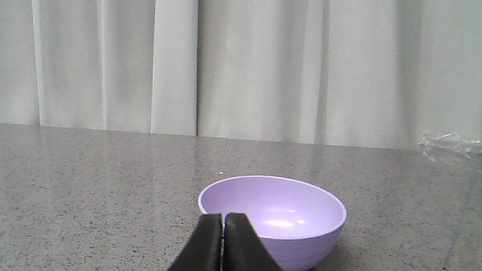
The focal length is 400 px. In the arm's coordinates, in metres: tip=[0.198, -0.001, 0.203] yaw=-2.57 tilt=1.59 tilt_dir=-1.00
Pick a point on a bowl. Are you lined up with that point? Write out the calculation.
Bowl: pixel (277, 219)
Going straight down, the gripper lands: below the image
Error right in the image ≈ 0.061 m
Error up in the image ≈ 0.259 m
Image right, in the arm's axes = (cos(yaw), sin(yaw)) = (cos(-2.57), sin(-2.57)) = (-0.841, -0.541)
Image up, in the arm's axes = (-sin(yaw), cos(yaw)) = (0.541, -0.841)
Move = error right × image right + error up × image up = 0.061 × (-0.841, -0.541) + 0.259 × (0.541, -0.841) = (0.089, -0.251) m
Goal = tip + move = (0.198, -0.001) + (0.089, -0.251) = (0.287, -0.252) m
Distance to move = √(0.089² + (-0.251)²) = 0.266 m
Lined up (within 0.02 m)? 0.266 ≥ 0.02, so no
